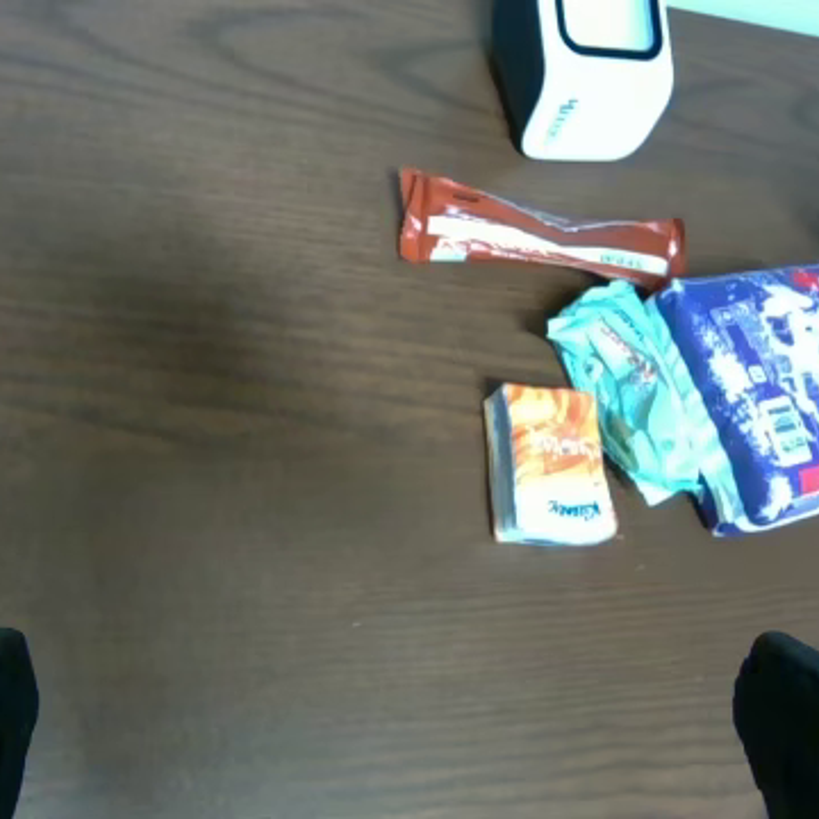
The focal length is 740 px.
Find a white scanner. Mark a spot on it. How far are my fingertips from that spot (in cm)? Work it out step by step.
Where the fingertips would meet: at (379, 672), depth ≈ 9.5 cm
White scanner: at (578, 48), depth ≈ 40.3 cm
Ahead = object depth − fingertip depth = 40.3 − 9.5 = 30.8 cm
Right of the fingertips ≈ 10.7 cm
Down from the fingertips ≈ -23.3 cm
Distance = √(ahead² + right² + down²) = √(30.8² + 10.7² + (-23.3)²) = 40.1 cm
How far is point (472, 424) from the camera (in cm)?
37.3
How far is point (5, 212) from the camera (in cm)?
34.3
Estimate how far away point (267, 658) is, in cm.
30.4
